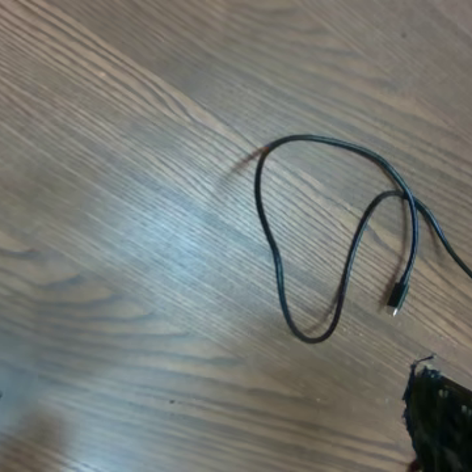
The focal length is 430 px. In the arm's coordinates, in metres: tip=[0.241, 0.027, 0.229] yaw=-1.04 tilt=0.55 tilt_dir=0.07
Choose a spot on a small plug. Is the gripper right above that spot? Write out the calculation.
Small plug: pixel (399, 290)
Spot straight below the gripper: (122, 289)
Gap right in the picture ≈ 0.244 m
Gap up in the picture ≈ -0.004 m
Picture right, in the arm's axes = (cos(yaw), sin(yaw)) = (cos(-1.04), sin(-1.04)) = (0.506, -0.862)
Picture up, in the arm's axes = (-sin(yaw), cos(yaw)) = (0.862, 0.506)
Move = gap right × picture right + gap up × picture up = 0.244 × (0.506, -0.862) + (-0.004) × (0.862, 0.506) = (0.120, -0.212) m
New position = tip + move = (0.241, 0.027) + (0.120, -0.212) = (0.361, -0.185) m
Length of the move = √(0.120² + (-0.212)²) = 0.244 m
Lined up (within 0.02 m)? 0.244 ≥ 0.02, so no
